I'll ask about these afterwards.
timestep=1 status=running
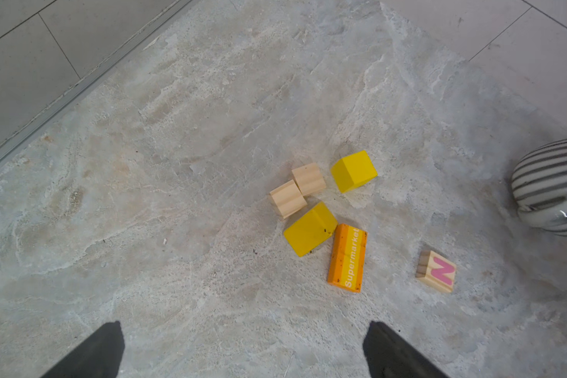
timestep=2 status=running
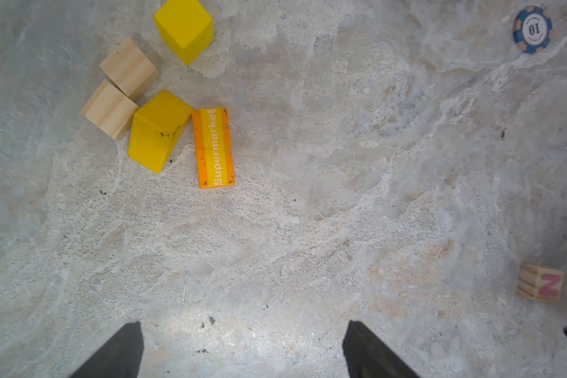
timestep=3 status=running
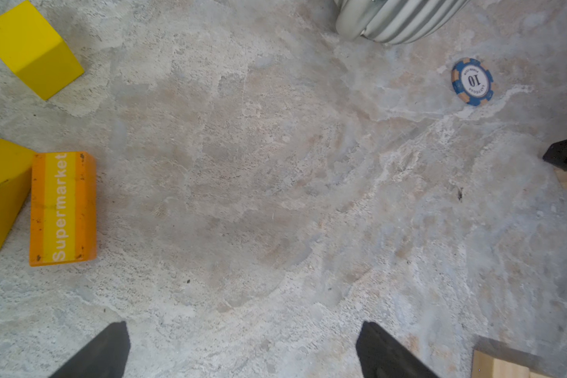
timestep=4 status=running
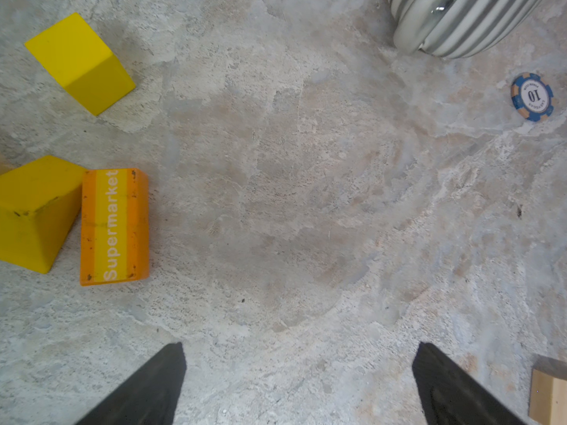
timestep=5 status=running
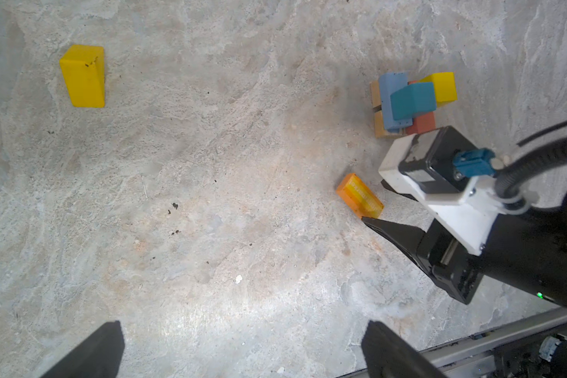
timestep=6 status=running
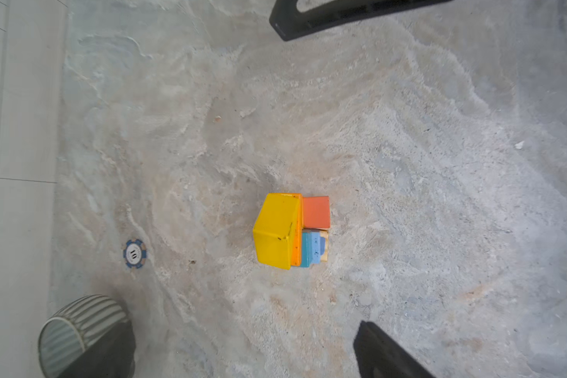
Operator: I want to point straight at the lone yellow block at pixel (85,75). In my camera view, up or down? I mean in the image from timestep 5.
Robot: Up
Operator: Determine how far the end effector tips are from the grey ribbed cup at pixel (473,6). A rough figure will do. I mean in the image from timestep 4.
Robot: 195 mm
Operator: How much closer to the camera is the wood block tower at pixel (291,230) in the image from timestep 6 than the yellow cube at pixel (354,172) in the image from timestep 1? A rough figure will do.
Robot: 52 mm
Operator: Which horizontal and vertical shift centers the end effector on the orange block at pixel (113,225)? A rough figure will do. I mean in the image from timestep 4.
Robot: Left 99 mm and up 16 mm
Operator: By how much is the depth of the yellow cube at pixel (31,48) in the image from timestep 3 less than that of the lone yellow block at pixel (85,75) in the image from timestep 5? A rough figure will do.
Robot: 99 mm
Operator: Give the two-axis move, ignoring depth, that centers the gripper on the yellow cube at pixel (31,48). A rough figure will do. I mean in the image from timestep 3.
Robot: Left 113 mm and up 87 mm
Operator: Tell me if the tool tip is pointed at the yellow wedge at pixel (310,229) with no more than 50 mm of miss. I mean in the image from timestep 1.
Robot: No
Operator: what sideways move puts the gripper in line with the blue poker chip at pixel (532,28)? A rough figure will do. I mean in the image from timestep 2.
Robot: Right 281 mm
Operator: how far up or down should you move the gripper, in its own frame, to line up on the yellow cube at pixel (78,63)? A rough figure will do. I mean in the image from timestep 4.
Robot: Up 89 mm
